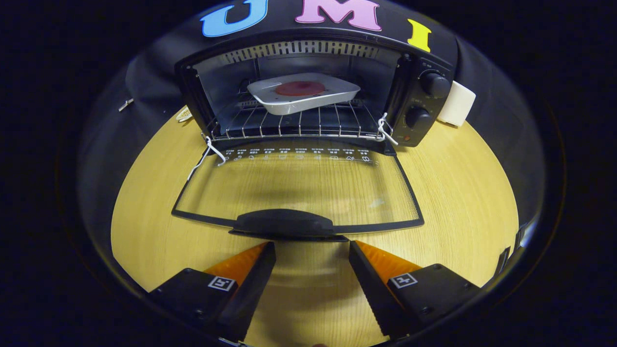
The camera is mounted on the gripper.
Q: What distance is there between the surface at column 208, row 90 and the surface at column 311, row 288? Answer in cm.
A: 32.9 centimeters
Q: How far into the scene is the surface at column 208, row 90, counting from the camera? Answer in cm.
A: 17.7 centimeters
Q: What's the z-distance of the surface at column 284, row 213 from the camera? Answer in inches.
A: 7.2 inches
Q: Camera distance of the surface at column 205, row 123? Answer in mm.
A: 203 millimeters
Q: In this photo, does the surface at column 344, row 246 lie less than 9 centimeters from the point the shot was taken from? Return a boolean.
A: false
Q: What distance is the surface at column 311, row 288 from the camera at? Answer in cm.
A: 12.7 centimeters
